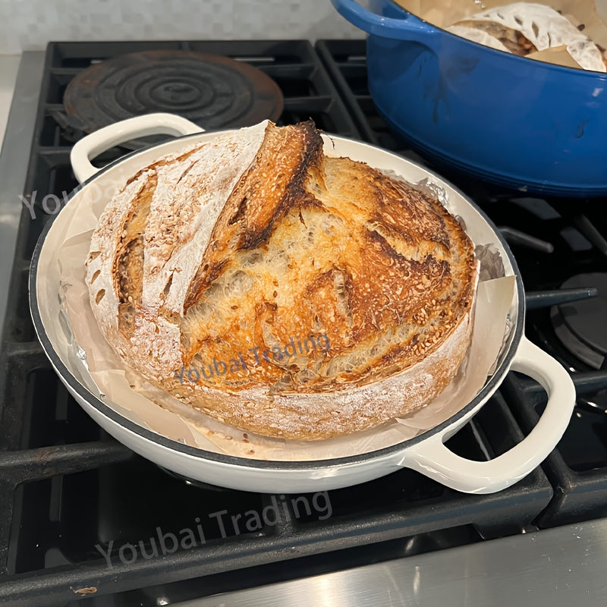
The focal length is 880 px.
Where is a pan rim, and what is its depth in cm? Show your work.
Pixel: (268, 463)
Opposite edges: (40, 342), (514, 353)
Span in the image = sqrt((514 - 40)**2 + (353 - 342)**2) = 474 px
Physical span ~ 27.2 cm
Distance = focal length * physical span / span in the image = 880 * 27.2 / 474 = 50.5 cm
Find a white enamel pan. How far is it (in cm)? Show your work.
Pixel: (318, 470)
Opposite edges: (41, 243), (553, 448)
Span in the image = sqrt((553 - 41)**2 + (448 - 243)**2) = 552 px
Physical span ~ 32.5 cm
Distance = focal length * physical span / span in the image = 880 * 32.5 / 552 = 51.8 cm
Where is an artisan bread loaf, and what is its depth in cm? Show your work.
Pixel: (284, 285)
Opposite edges: (92, 243), (469, 325)
Span in the image = sqrt((469 - 92)**2 + (325 - 243)**2) = 386 px
Physical span ~ 24.5 cm
Distance = focal length * physical span / span in the image = 880 * 24.5 / 386 = 55.9 cm
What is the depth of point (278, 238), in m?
0.56
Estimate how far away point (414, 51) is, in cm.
69.9
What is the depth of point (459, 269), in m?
0.61
